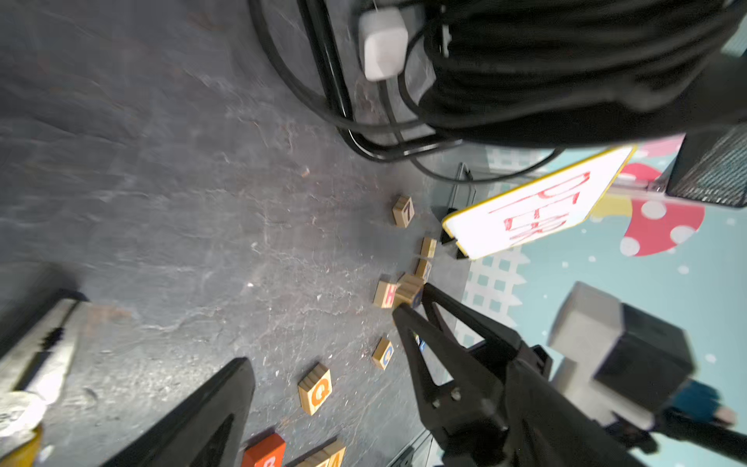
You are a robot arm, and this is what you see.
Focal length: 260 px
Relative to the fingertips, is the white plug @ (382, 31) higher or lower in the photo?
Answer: In the photo, the white plug @ (382, 31) appears higher than the fingertips.
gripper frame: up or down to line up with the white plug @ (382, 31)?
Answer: Move the gripper up.
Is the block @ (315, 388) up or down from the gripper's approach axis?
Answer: Go down.
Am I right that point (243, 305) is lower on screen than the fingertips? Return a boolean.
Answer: False.
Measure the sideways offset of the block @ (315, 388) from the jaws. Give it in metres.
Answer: Best guess: 0.058 metres to the left.
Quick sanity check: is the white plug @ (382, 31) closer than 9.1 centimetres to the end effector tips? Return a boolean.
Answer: false
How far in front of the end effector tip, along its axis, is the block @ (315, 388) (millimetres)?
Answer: About 94 millimetres, forward only.
